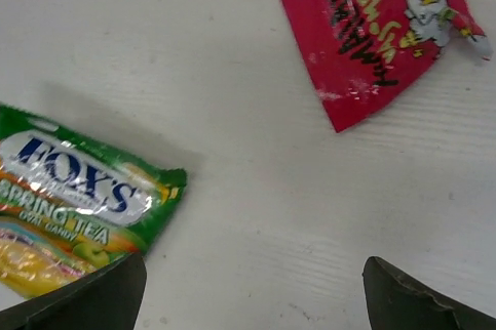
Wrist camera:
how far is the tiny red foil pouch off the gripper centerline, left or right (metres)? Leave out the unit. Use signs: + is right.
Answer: 0.057
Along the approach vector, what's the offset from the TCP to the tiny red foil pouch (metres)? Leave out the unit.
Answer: 0.126
